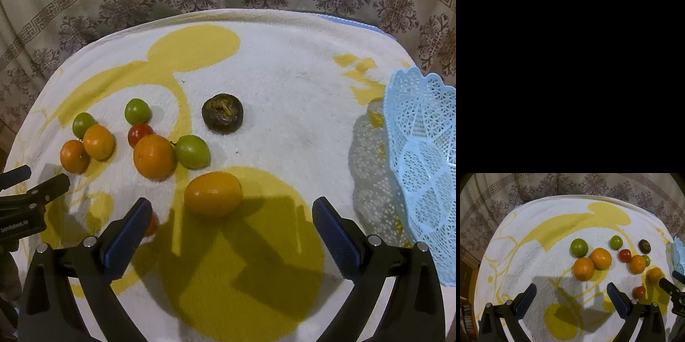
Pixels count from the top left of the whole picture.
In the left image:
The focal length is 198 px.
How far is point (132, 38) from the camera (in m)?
0.319
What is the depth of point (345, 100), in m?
0.180
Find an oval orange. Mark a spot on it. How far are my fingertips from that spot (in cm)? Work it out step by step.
Where the fingertips would meet: at (231, 198), depth: about 12.9 cm
Oval orange: at (212, 194), depth: about 13.3 cm
Forward = object depth - fingertip depth = 13.3 - 12.9 = 0.4 cm
Right of the fingertips: about -1.3 cm
Down from the fingertips: about -0.2 cm
Straight-line distance = sqrt(forward^2 + right^2 + down^2) = sqrt(0.4^2 + (-1.3)^2 + (-0.2)^2) = 1.4 cm
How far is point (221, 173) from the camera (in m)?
0.144
